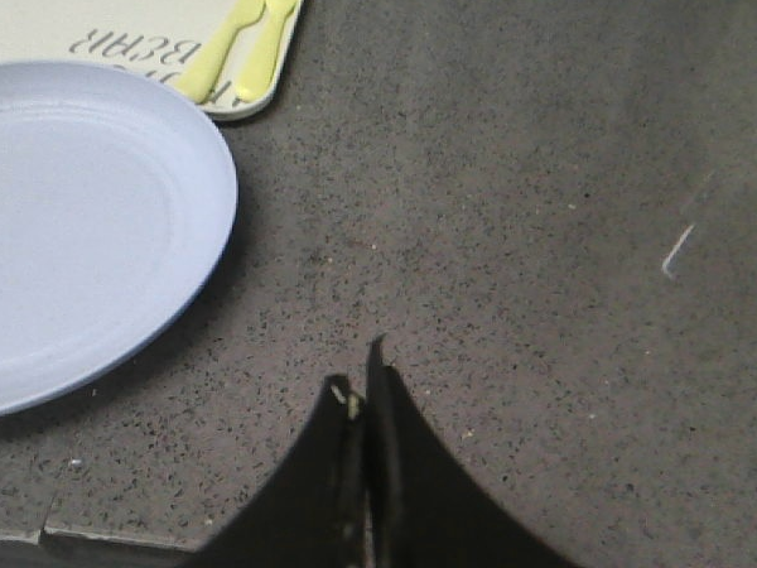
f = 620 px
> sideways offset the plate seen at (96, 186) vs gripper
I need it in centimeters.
14.5 cm to the left
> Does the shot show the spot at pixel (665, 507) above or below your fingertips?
below
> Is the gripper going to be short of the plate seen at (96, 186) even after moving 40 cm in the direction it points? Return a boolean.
false
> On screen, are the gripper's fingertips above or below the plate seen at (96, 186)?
below
